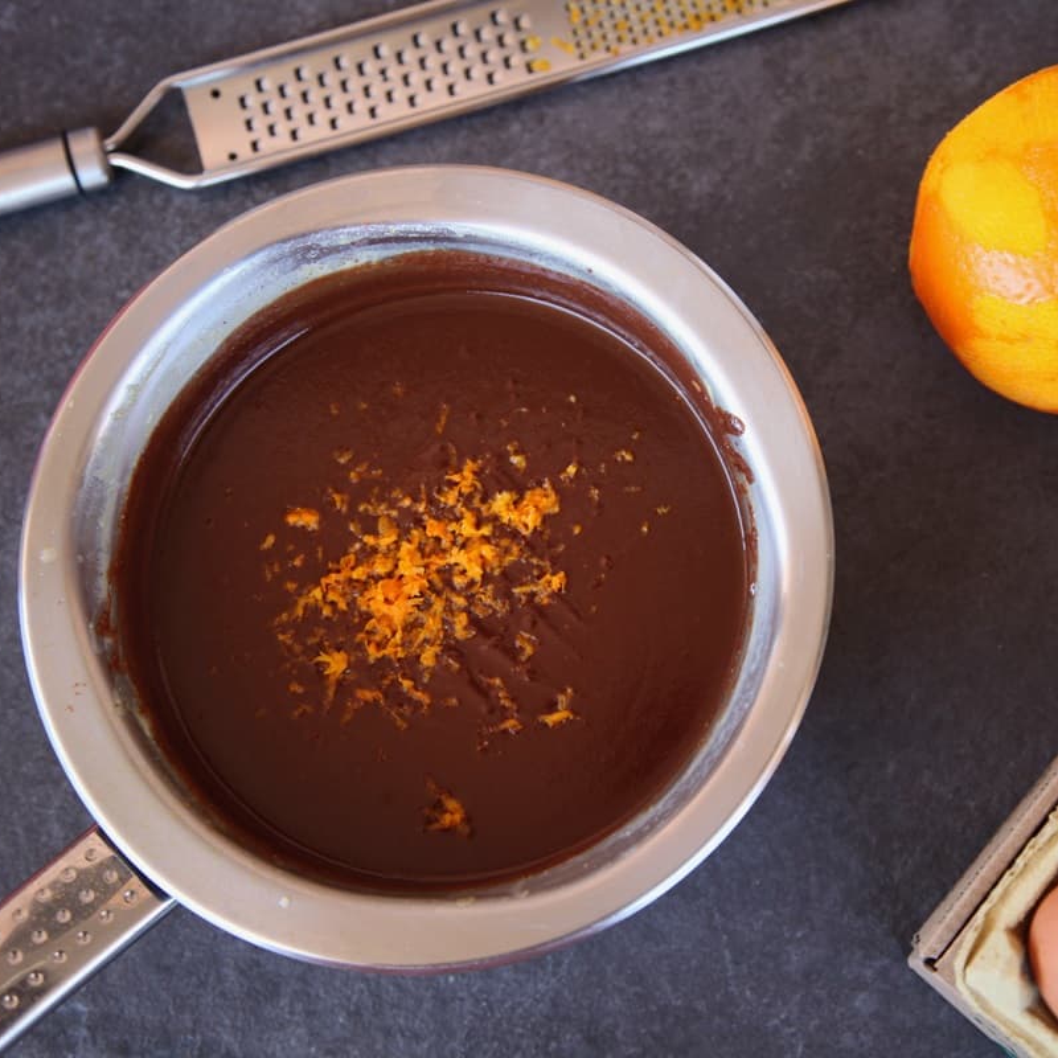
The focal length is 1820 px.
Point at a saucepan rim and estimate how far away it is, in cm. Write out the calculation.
Location: (204, 319)
Opposite edges: (83, 802), (750, 312)
Apparent size = sqrt((750 - 83)^2 + (802 - 312)^2) = 828 px
Real size: about 18.3 cm
Distance from the camera = focal length * real size / apparent size = 1820 * 18.3 / 828 = 40.2 cm
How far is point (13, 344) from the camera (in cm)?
47.8
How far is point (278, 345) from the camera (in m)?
0.44
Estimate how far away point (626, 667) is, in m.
0.41
